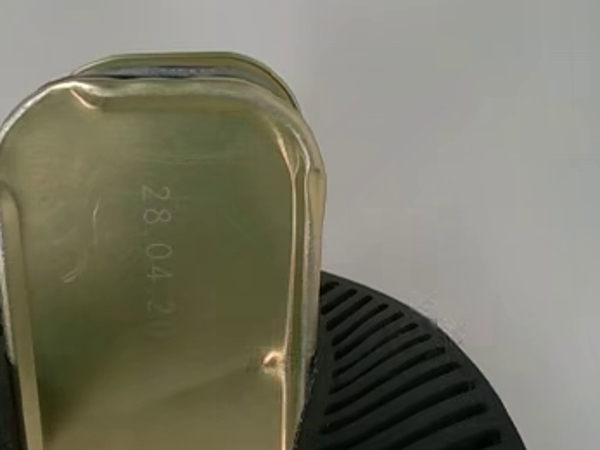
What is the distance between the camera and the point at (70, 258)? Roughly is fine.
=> Somewhere near 9 cm.
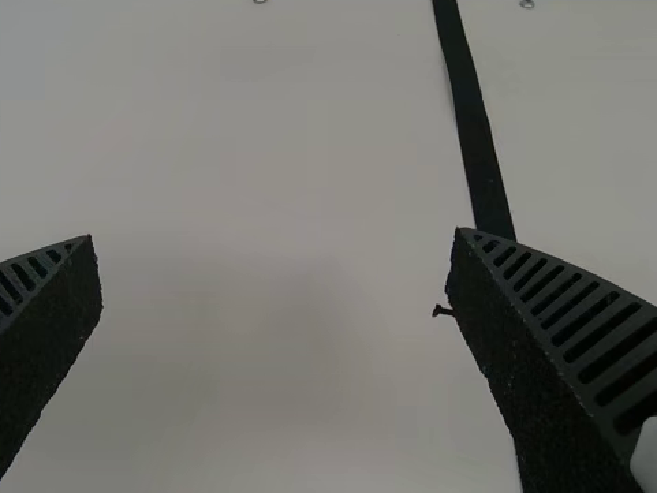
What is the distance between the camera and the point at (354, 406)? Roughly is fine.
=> Somewhere near 27 cm.
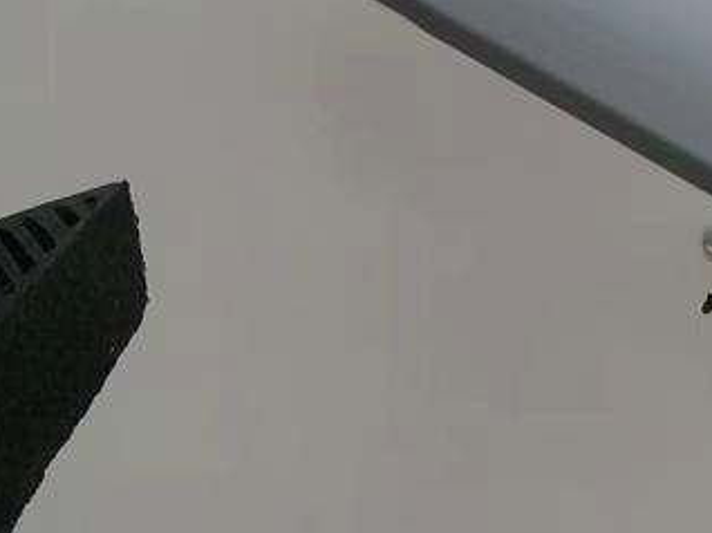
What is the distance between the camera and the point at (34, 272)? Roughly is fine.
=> Somewhere near 10 cm.
